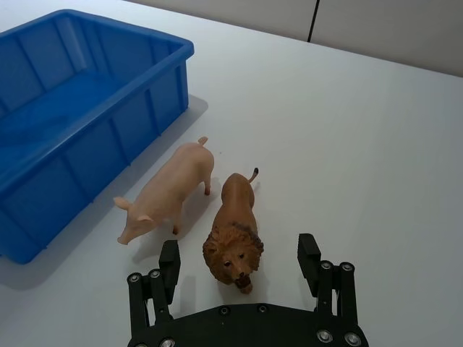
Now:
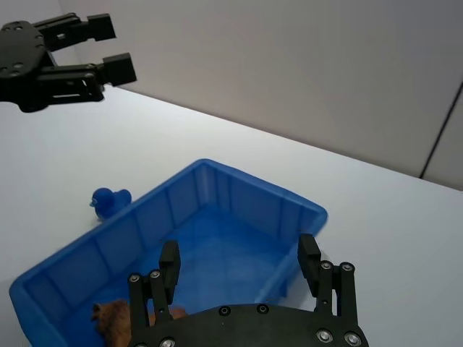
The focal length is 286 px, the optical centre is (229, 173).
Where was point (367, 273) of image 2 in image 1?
[242, 111]
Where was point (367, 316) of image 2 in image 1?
[237, 141]
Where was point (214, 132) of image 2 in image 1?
[100, 11]
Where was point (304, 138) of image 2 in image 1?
[199, 11]
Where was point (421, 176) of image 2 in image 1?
[308, 40]
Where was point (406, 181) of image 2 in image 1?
[292, 43]
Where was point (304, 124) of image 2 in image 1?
out of view
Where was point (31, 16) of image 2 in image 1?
out of view
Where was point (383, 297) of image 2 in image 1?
[254, 126]
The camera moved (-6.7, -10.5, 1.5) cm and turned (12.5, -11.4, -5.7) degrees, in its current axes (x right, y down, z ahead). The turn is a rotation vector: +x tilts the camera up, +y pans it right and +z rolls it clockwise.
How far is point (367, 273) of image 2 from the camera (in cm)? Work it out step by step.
In image 1: (242, 111)
Lens distortion: small
Without the rotation = (242, 111) rotated by (-12.5, 11.4, 5.7) degrees = (303, 178)
Disparity in y = 178 - 273 = -95 px
Pixels from centre = 178 - 173 = 5 px
Depth = (focal length × move down - pixels from centre × move ahead) / disparity = (286 × (-10.5) - 5 × 1.5) / (-95) = (-3003 - 7.5) / (-95) = -3010.5 / (-95) = 31.7 cm
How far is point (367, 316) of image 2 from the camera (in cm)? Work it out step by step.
In image 1: (237, 141)
Lens distortion: small
Without the rotation = (237, 141) rotated by (-12.5, 11.4, 5.7) degrees = (295, 208)
Disparity in y = 208 - 316 = -108 px
Pixels from centre = 208 - 173 = 35 px
Depth = (focal length × move down - pixels from centre × move ahead) / disparity = (286 × (-10.5) - 35 × 1.5) / (-108) = (-3003 - 52.5) / (-108) = -3055.5 / (-108) = 28.3 cm
